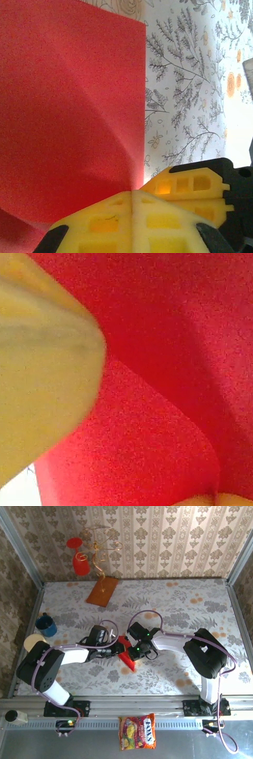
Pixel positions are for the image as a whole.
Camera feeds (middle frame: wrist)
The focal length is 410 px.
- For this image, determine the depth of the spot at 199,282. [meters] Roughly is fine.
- 0.08 m.
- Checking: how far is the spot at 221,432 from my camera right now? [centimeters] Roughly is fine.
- 9 cm.
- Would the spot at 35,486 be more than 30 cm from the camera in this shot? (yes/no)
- No.
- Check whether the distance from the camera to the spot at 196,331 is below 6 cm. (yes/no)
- No.
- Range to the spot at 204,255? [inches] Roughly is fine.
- 3 in.
